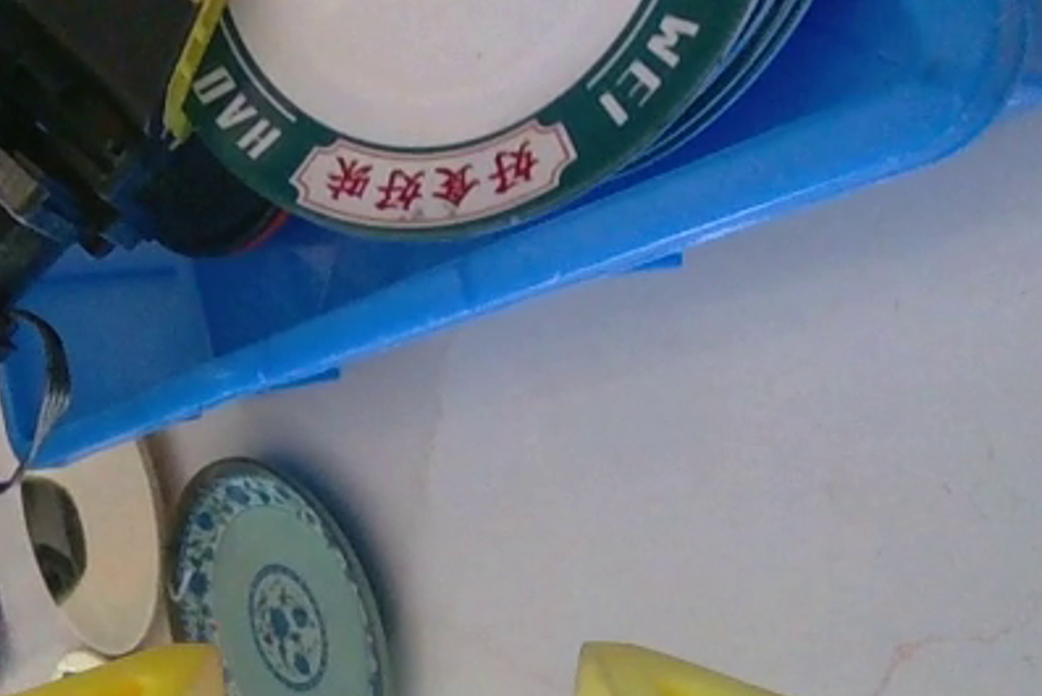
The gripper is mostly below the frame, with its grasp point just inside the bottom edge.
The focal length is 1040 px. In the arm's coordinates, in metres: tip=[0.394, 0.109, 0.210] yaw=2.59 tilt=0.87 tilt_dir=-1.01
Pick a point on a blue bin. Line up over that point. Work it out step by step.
Blue bin: pixel (925, 38)
Where the gripper would land: (1038, 411)
Error right in the picture ≈ 0.007 m (measured parallel to the ground, though from here the point appears left of the landing spot)
Error up in the picture ≈ 0.068 m
Picture right, in the arm's axes = (cos(yaw), sin(yaw)) = (cos(2.59), sin(2.59)) = (-0.852, 0.524)
Picture up, in the arm's axes = (-sin(yaw), cos(yaw)) = (-0.524, -0.852)
Move = error right × picture right + error up × picture up = 0.007 × (-0.852, 0.524) + 0.068 × (-0.524, -0.852) = (-0.042, -0.054) m
Goal = tip + move = (0.394, 0.109) + (-0.042, -0.054) = (0.352, 0.055) m
Length of the move = √((-0.042)² + (-0.054)²) = 0.068 m
Already lined up (within 0.02 m)? 0.068 ≥ 0.02, so no
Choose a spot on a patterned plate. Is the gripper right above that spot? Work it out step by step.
Patterned plate: pixel (271, 587)
Where the gripper would land: (1038, 411)
Error right in the picture ≈ -0.280 m
Error up in the picture ≈ -0.119 m
Picture right, in the arm's axes = (cos(yaw), sin(yaw)) = (cos(2.59), sin(2.59)) = (-0.852, 0.524)
Picture up, in the arm's axes = (-sin(yaw), cos(yaw)) = (-0.524, -0.852)
Move = error right × picture right + error up × picture up = -0.280 × (-0.852, 0.524) + (-0.119) × (-0.524, -0.852) = (0.301, -0.045) m
Goal = tip + move = (0.394, 0.109) + (0.301, -0.045) = (0.695, 0.064) m
Length of the move = √(0.301² + (-0.045)²) = 0.304 m
Lined up (within 0.02 m)? 0.304 ≥ 0.02, so no
